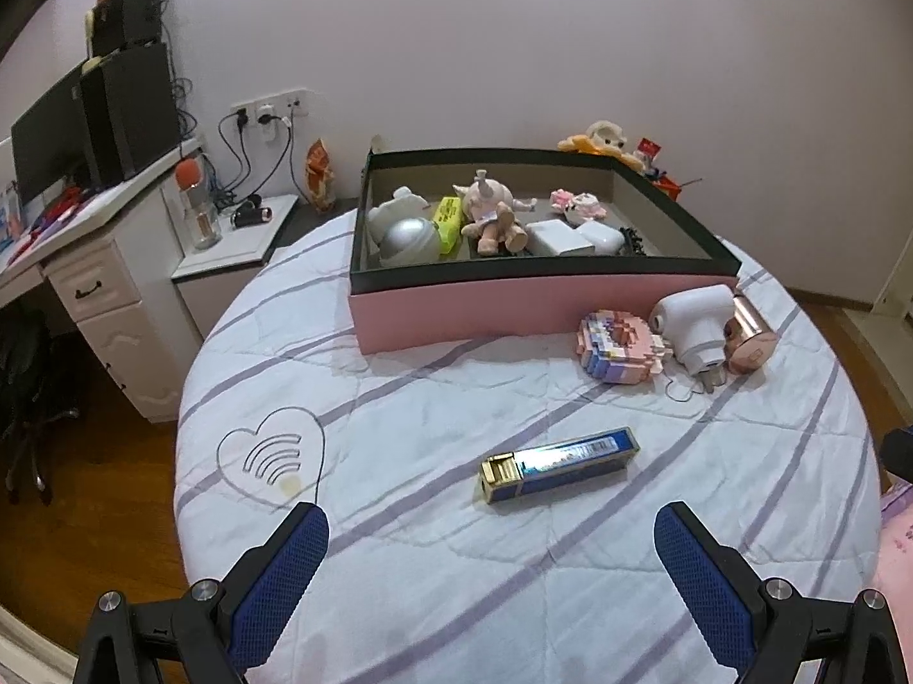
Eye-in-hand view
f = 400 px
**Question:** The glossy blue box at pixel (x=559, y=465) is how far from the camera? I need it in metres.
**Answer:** about 0.181 meters

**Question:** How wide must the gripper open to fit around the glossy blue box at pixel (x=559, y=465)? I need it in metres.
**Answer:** about 0.021 meters

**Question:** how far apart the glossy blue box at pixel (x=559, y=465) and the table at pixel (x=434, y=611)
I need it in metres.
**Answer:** about 0.088 meters

